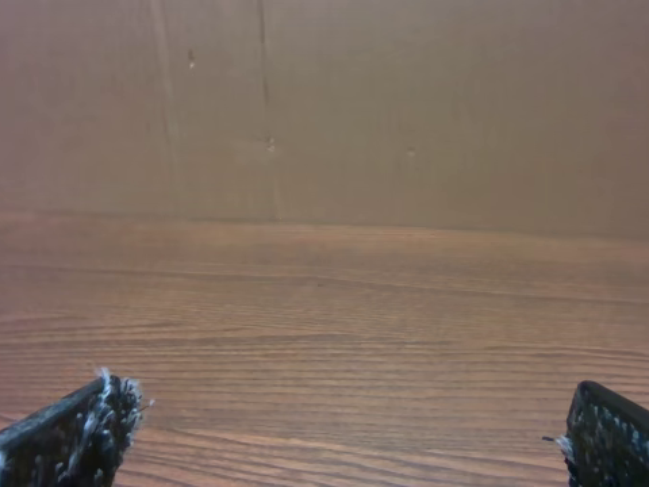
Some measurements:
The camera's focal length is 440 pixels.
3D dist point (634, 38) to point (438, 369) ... 47.0 centimetres
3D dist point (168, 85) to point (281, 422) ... 48.6 centimetres
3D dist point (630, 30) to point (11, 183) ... 89.5 centimetres
